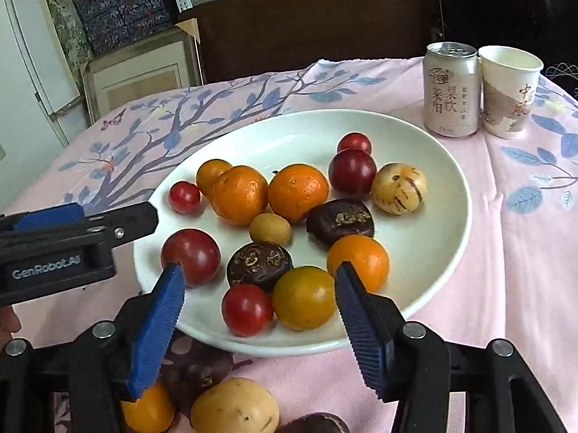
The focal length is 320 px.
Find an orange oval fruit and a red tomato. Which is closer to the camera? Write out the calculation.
Orange oval fruit: at (298, 188), depth ~ 22.1 cm
Red tomato: at (191, 249), depth ~ 19.9 cm
Comparison: 19.9 < 22.1
Closer: red tomato
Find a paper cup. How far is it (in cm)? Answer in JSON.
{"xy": [510, 72], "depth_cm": 21.1}
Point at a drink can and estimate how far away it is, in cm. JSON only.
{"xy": [450, 64], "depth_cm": 24.4}
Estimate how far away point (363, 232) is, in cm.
19.8
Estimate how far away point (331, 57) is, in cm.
100.7
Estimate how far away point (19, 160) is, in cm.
107.2
